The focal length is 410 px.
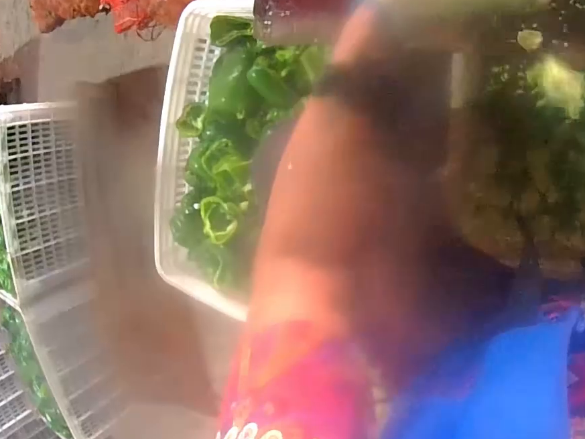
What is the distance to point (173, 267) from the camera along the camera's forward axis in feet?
2.608

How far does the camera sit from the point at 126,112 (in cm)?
111.5

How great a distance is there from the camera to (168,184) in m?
0.745

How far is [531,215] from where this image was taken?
500mm

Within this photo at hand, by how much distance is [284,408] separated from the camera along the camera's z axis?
8.32 inches

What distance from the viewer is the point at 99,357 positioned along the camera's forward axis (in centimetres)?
112.1

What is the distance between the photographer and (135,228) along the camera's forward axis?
1.246m

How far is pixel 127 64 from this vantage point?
3.499 feet
